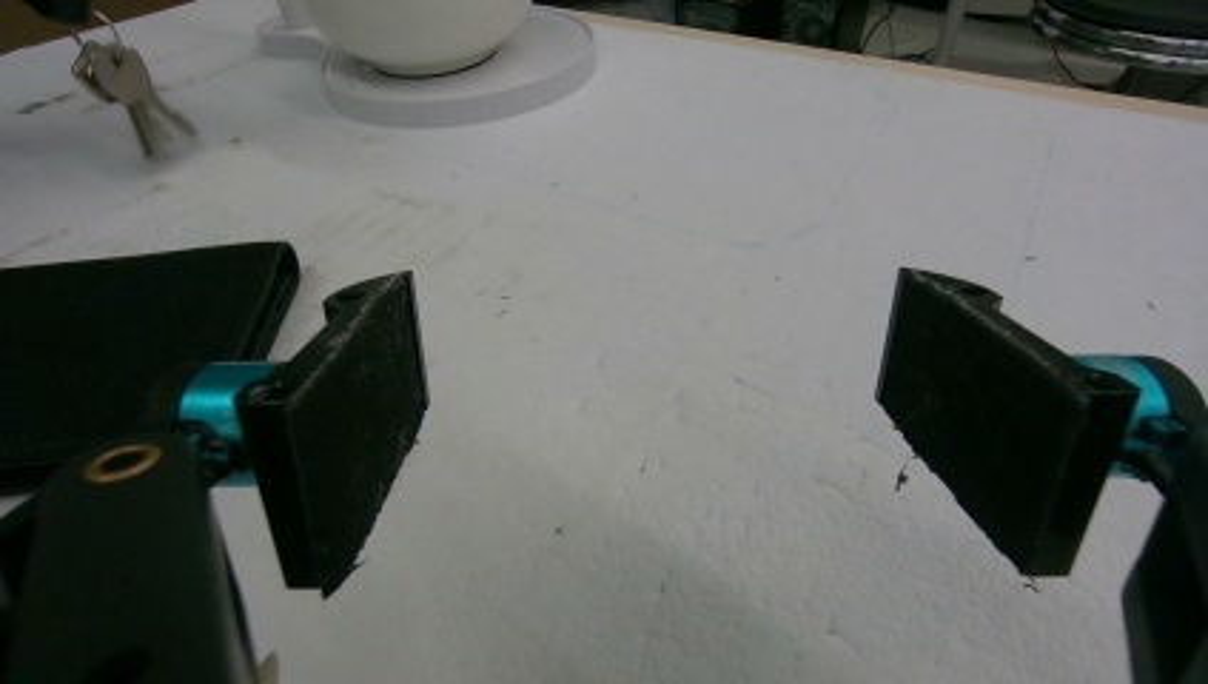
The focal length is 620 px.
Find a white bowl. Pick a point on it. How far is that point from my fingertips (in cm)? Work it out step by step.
Where the fingertips would meet: at (652, 377), depth ~ 11.2 cm
White bowl: at (417, 35), depth ~ 31.6 cm
Ahead = object depth - fingertip depth = 31.6 - 11.2 = 20.4 cm
Right of the fingertips ~ -10.4 cm
Down from the fingertips ~ -16.3 cm
Distance = sqrt(ahead**2 + right**2 + down**2) = sqrt(20.4**2 + (-10.4)**2 + (-16.3)**2) = 28.1 cm
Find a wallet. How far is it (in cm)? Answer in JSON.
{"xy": [112, 320], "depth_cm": 19.6}
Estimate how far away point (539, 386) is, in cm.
19.0
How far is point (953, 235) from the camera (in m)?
0.236
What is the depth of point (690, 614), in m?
0.138
